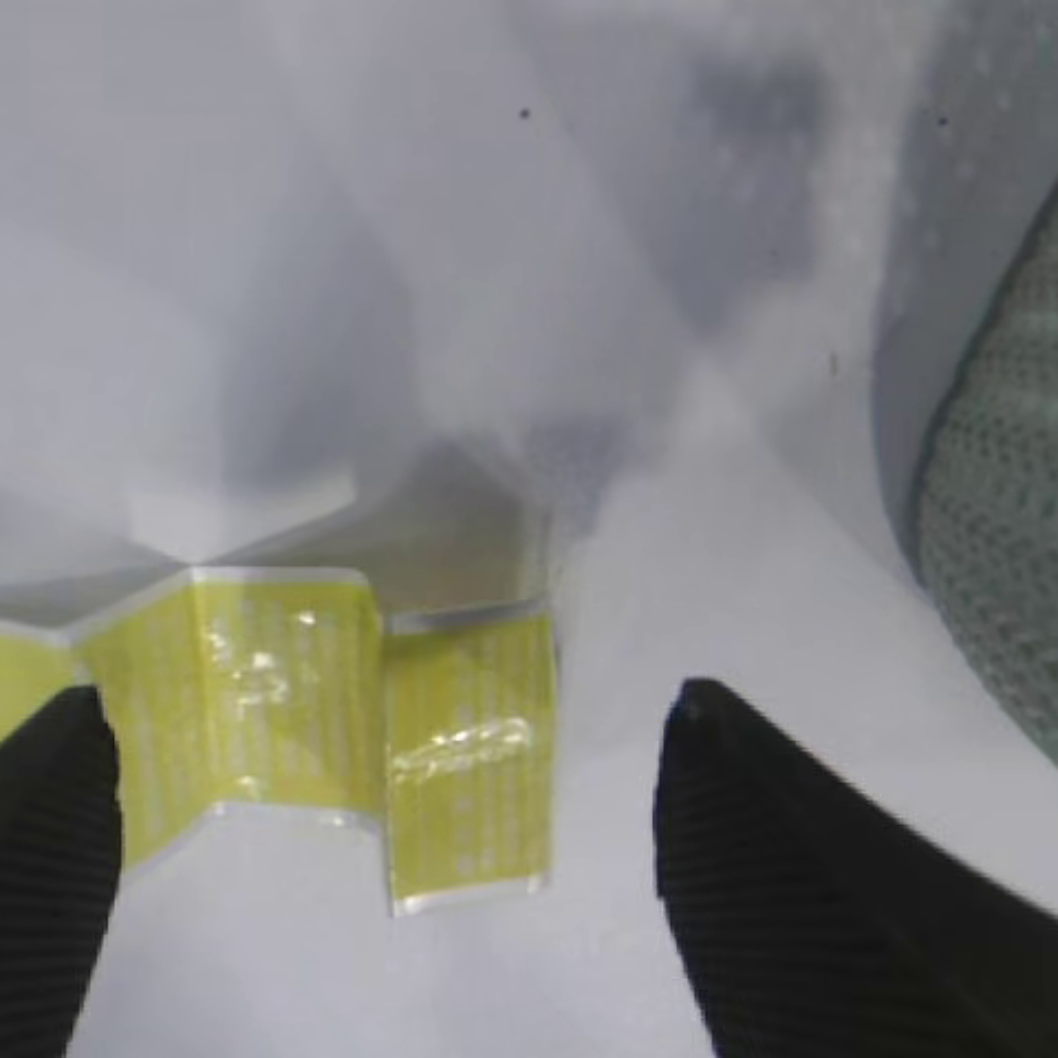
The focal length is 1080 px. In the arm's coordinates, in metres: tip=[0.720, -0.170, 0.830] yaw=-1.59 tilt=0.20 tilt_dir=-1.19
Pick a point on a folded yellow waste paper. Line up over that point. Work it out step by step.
Folded yellow waste paper: at (283, 686)
Where the gripper would land: (365, 665)
Offset right in the image ≈ -0.009 m
Offset up in the image ≈ -0.012 m
Image right, in the arm's axes = (cos(yaw), sin(yaw)) = (cos(-1.59), sin(-1.59)) = (-0.019, -1.000)
Image up, in the arm's axes = (-sin(yaw), cos(yaw)) = (1.000, -0.019)
Move = offset right * image right + offset up * image up = -0.009 * (-0.019, -1.000) + (-0.012) * (1.000, -0.019) = (-0.012, 0.009) m
New position = tip + move = (0.720, -0.170) + (-0.012, 0.009) = (0.708, -0.161) m
Length of the move = sqrt((-0.012)^2 + 0.009^2) = 0.015 m
Already lined up (within 0.02 m)? 0.015 < 0.02, so yes
